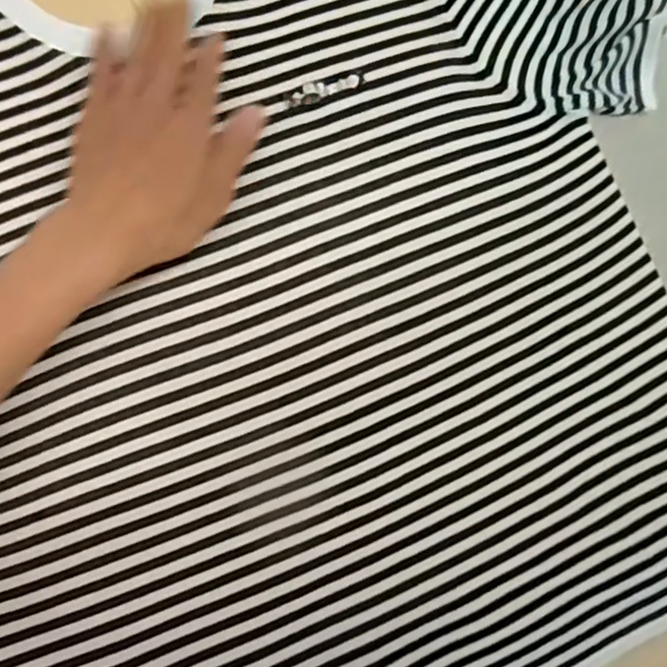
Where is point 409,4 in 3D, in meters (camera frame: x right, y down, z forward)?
(0.049, -0.231, 0.468)

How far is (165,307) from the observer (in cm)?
41.0

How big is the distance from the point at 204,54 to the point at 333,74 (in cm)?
9.4

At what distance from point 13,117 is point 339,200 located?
0.227m

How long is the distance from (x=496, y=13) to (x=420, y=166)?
0.126m

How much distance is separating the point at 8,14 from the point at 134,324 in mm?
219

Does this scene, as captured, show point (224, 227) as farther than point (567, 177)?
No

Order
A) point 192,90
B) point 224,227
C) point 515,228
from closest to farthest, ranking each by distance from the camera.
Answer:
point 192,90
point 224,227
point 515,228

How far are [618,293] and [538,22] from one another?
7.95 inches

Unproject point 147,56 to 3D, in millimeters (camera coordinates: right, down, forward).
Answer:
(-114, -167, 375)

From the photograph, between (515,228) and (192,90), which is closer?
(192,90)

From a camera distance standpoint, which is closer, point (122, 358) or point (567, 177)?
point (122, 358)

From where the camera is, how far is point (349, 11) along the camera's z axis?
1.502ft

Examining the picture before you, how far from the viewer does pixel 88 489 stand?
39.3cm

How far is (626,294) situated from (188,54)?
0.340 meters

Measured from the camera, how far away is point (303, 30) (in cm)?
44.4

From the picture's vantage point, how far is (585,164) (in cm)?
48.9

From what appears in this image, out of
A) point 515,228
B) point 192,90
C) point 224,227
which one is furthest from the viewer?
point 515,228

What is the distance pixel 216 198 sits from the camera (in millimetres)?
371

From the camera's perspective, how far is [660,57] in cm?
50.8

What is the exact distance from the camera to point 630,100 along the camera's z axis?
1.647 feet

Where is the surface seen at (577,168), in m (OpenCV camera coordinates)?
(0.168, -0.116, 0.487)

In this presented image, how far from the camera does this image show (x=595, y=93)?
0.492 metres
